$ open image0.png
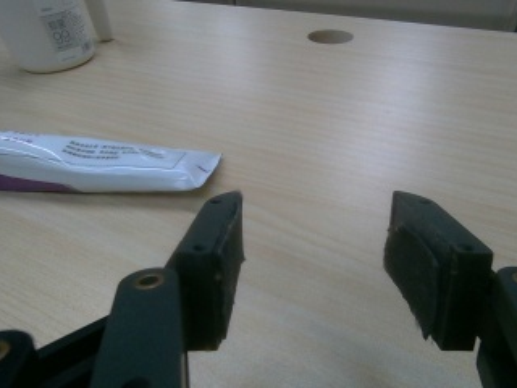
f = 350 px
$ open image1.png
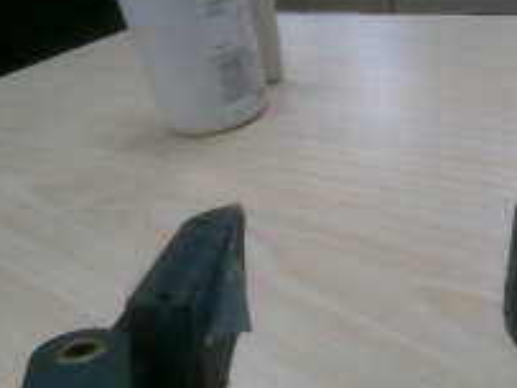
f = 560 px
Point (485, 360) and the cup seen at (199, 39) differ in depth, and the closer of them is point (485, 360).
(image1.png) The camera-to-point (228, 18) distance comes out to 32.0 cm.
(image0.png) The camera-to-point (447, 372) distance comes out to 11.5 cm.
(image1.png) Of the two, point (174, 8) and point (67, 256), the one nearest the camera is point (67, 256).
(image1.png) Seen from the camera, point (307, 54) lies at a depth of 46.0 cm.
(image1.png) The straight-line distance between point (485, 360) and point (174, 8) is 24.1 cm.
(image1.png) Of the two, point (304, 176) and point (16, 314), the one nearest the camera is point (16, 314).
